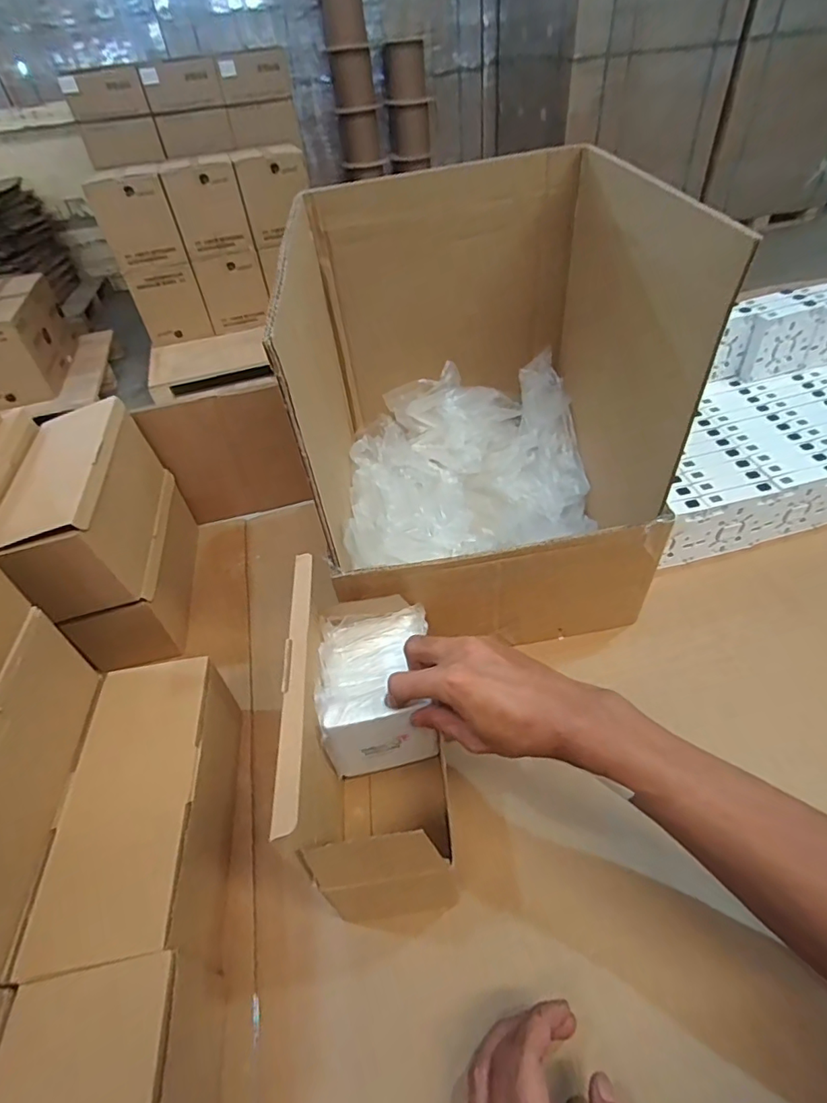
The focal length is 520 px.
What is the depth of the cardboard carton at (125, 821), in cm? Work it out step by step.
Endpoints: (204, 659), (110, 963)
Physical span ~ 25.1 cm
Span in the image = sqrt((204 - 110)**2 + (963 - 659)**2) = 318 px
Depth = focal length * physical span / span in the image = 520 * 25.1 / 318 = 41.0 cm
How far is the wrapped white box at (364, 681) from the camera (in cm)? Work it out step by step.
Endpoints: (377, 614), (376, 772)
Physical span ~ 14.0 cm
Span in the image = sqrt((377 - 376)**2 + (772 - 614)**2) = 158 px
Depth = focal length * physical span / span in the image = 520 * 14.0 / 158 = 46.1 cm
